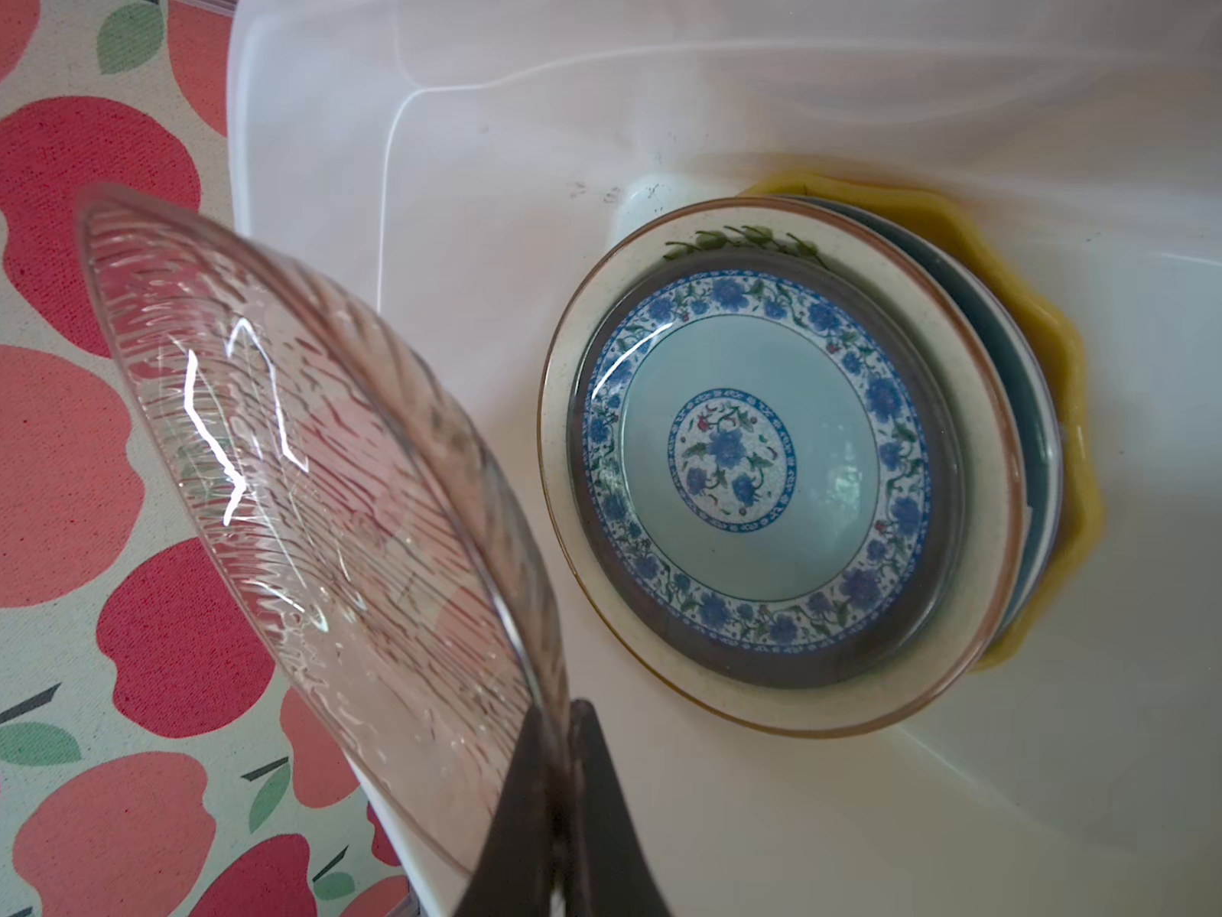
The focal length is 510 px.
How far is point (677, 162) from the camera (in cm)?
23.1
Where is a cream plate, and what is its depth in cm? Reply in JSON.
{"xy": [562, 491], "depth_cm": 25.2}
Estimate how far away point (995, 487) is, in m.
0.13
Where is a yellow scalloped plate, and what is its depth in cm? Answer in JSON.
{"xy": [1078, 491], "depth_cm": 14.9}
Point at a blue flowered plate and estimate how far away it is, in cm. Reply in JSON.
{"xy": [730, 468], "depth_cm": 20.7}
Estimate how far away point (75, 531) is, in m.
0.41
